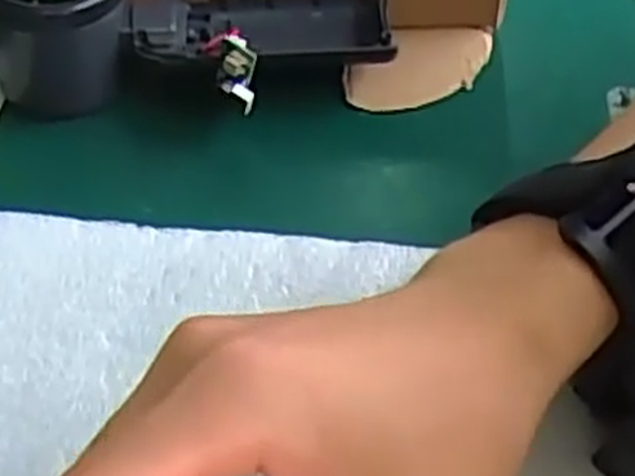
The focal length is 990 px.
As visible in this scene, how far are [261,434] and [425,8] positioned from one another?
0.902 ft

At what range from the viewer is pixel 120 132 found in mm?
394

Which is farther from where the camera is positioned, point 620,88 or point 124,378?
point 620,88

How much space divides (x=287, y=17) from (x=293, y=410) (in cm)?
25.1

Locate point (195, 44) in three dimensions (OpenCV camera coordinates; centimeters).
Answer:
(-5.0, -8.0, 40.2)

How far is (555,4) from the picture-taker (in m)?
0.460

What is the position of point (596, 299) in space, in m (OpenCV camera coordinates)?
(0.068, 0.015, 0.254)

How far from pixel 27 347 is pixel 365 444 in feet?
0.477

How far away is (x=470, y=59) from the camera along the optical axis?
1.402ft

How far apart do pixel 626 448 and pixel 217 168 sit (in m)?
0.189

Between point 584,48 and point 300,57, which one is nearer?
point 300,57

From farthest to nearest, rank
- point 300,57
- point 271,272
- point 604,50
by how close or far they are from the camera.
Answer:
point 604,50, point 300,57, point 271,272

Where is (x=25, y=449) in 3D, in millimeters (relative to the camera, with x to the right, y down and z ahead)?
(-85, 61, 286)

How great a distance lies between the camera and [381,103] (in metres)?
0.407

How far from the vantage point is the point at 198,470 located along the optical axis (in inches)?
7.64

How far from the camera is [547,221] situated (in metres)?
0.269

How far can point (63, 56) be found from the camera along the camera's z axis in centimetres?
37.7

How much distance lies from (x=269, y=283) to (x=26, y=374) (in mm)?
83

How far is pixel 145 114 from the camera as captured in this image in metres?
0.402

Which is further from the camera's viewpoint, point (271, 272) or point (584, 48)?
point (584, 48)

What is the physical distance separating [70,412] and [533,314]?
138mm

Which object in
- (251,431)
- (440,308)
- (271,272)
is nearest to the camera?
(251,431)

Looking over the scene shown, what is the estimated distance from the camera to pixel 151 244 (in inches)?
13.37
